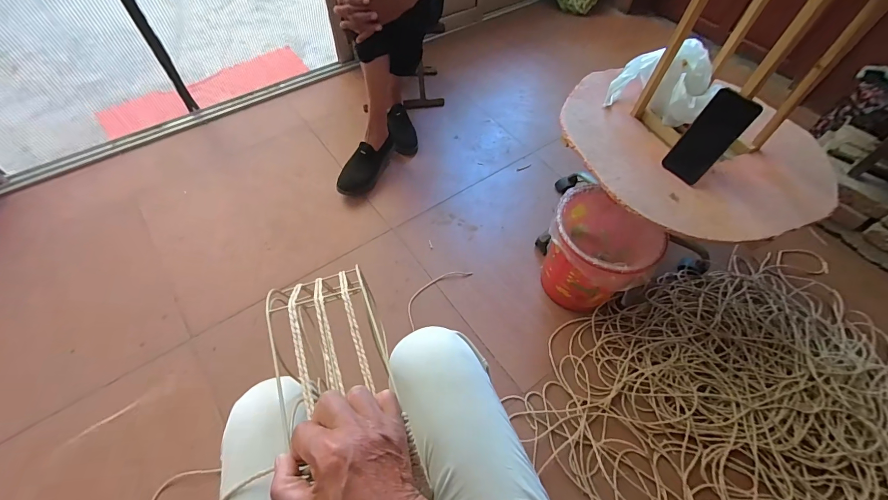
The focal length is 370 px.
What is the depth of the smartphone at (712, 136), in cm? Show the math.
Edge pixels: (745, 97), (675, 175)
Actual span parallel to the image plane ~ 18.9 cm
Span in pixels = sqrt((745 - 675)**2 + (175 - 97)**2) = 105 px
Distance from the camera = focal length * actual span / span in pixels = 370 * 18.9 / 105 = 66.6 cm
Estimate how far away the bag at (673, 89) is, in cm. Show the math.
Edge pixels: (603, 105), (712, 67)
Actual span parallel to the image plane ~ 24.6 cm
Span in pixels = sqrt((712 - 603)**2 + (105 - 67)**2) = 115 px
Distance from the camera = focal length * actual span / span in pixels = 370 * 24.6 / 115 = 79.1 cm
